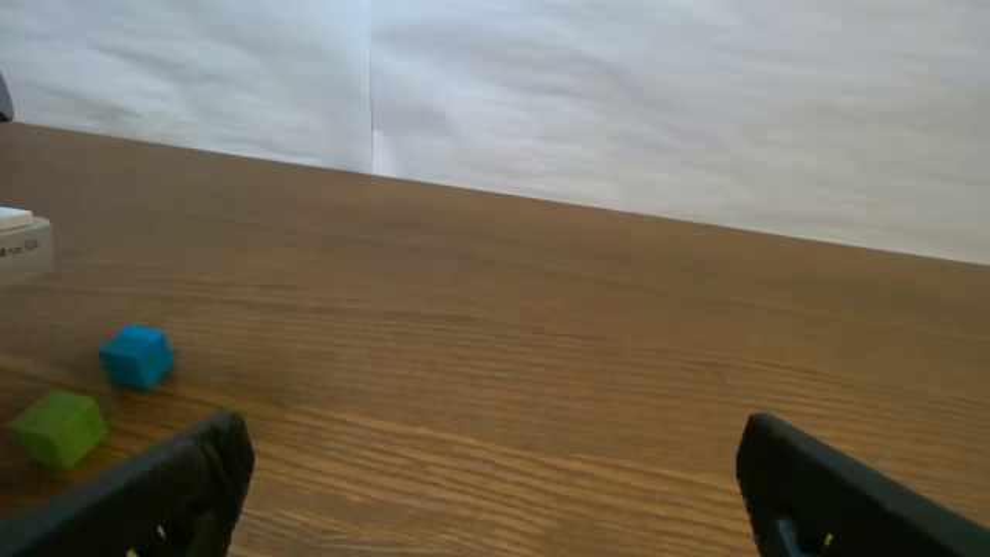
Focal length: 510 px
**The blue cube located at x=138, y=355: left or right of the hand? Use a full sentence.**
Relative to my fingers, the blue cube located at x=138, y=355 is on my left.

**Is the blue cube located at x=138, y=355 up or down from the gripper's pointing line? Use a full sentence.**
In the end effector's frame, pointing straight at the blue cube located at x=138, y=355 requires the gripper to move down.

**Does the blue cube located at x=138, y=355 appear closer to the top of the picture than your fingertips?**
Yes.

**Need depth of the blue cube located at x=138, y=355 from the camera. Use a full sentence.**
In this image, the depth of the blue cube located at x=138, y=355 is roughly 31.1 cm.

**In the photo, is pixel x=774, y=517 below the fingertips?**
Yes.

